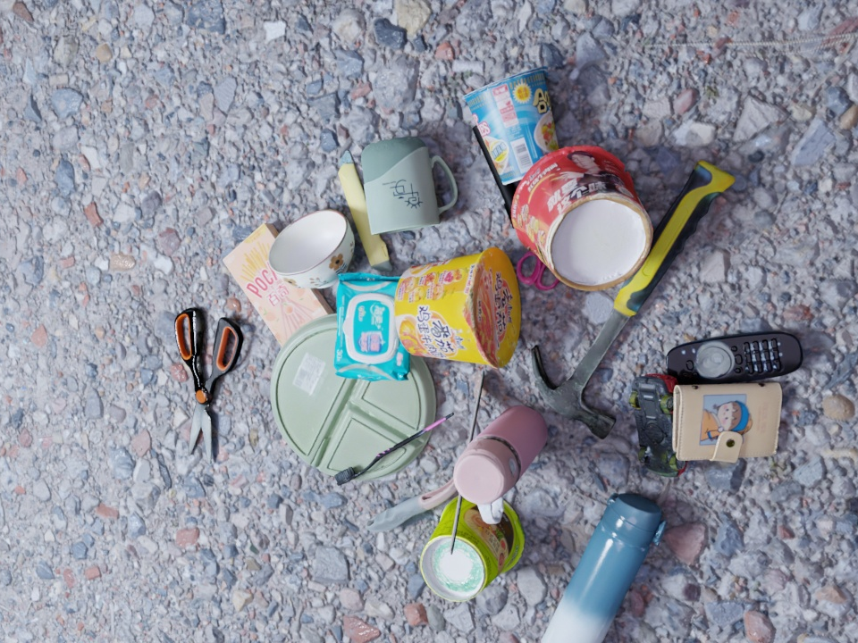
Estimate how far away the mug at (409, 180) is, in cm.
98.7
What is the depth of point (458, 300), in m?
0.901
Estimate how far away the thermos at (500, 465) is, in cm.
91.7
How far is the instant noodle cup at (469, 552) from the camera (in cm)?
98.8
